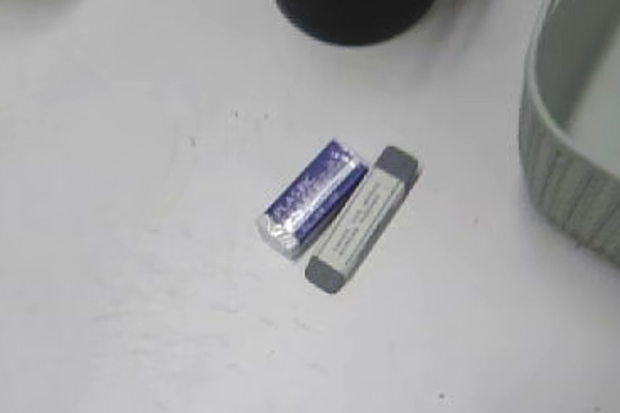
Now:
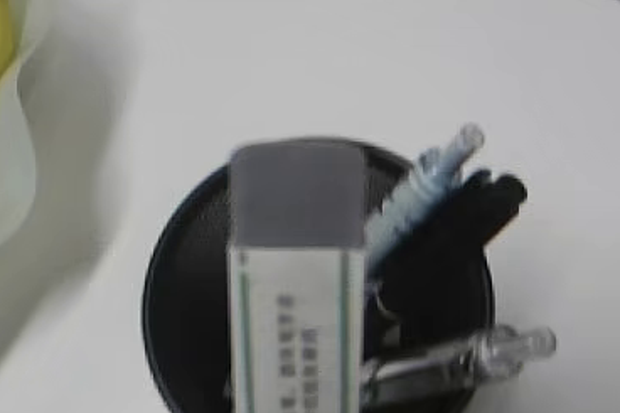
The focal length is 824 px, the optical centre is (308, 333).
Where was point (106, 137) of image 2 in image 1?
out of view
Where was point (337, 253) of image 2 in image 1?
out of view
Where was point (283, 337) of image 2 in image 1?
out of view
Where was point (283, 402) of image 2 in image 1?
out of view
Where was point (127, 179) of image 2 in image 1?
out of view
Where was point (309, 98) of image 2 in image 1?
out of view
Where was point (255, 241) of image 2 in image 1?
out of view
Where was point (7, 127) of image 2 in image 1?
out of view
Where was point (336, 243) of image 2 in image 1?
out of view
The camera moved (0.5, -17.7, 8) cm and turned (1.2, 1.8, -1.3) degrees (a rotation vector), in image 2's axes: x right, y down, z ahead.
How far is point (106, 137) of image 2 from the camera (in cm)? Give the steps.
Match in image 1: out of view, so can't triangulate
Depth by eye ≈ 31.5 cm
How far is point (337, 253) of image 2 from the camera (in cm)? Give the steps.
Match in image 1: out of view, so can't triangulate
Depth by eye ≈ 9.0 cm
